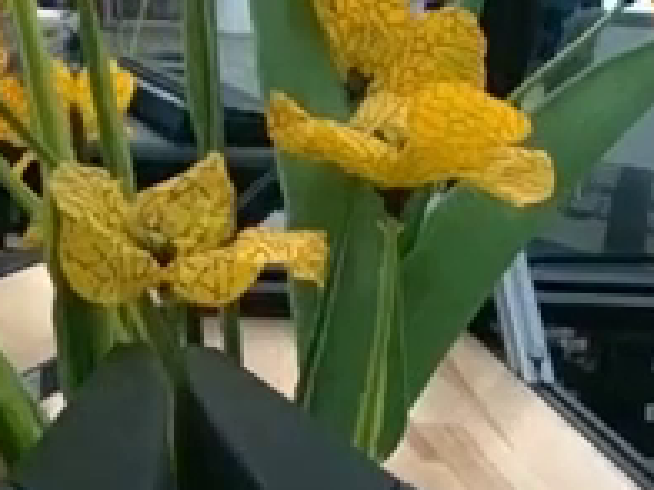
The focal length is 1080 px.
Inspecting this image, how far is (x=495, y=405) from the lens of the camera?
71.5 centimetres

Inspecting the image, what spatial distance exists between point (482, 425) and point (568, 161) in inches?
19.82

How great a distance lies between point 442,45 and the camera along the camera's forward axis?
171 mm

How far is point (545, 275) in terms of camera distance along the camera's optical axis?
3.129 feet

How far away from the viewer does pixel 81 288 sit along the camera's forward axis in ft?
0.375

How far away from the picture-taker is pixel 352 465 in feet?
0.264

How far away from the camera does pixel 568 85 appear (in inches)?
7.87

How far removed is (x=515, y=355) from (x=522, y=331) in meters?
0.018

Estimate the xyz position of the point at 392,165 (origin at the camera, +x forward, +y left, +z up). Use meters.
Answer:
(0.147, -0.008, 0.011)

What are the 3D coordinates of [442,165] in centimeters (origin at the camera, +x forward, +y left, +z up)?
(14.7, -1.4, 1.1)

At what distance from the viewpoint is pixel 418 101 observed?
5.84 inches

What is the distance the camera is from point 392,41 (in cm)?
17.2

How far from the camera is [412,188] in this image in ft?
0.509

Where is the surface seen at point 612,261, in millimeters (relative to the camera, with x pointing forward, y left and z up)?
(1011, -236, -13)
